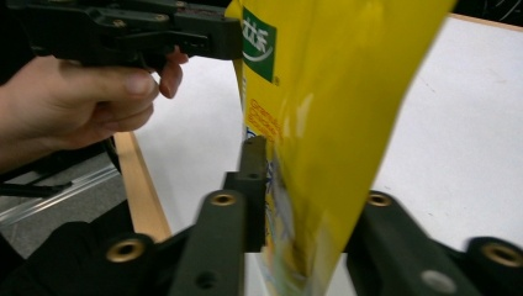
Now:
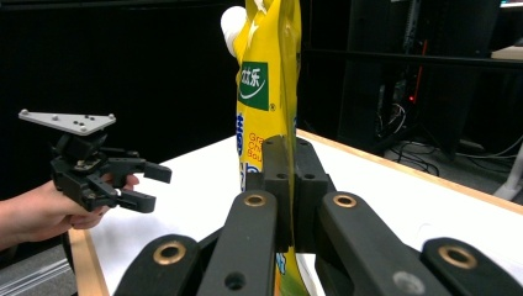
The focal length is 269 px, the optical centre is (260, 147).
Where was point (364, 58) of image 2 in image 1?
out of view
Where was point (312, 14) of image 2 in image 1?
out of view
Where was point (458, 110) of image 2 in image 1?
out of view
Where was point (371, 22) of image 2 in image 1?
out of view
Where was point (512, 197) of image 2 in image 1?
out of view
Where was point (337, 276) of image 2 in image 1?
on the gripper
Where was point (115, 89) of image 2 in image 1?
out of view
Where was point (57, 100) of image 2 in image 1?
out of view
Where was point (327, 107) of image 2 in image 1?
out of view
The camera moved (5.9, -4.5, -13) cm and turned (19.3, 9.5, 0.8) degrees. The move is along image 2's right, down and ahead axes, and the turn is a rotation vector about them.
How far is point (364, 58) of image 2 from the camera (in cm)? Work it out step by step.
Match in image 1: out of view, so can't triangulate
Depth by eye ≈ 119.7 cm
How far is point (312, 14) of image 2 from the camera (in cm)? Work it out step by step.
Match in image 1: out of view, so can't triangulate
Depth by eye ≈ 149.3 cm
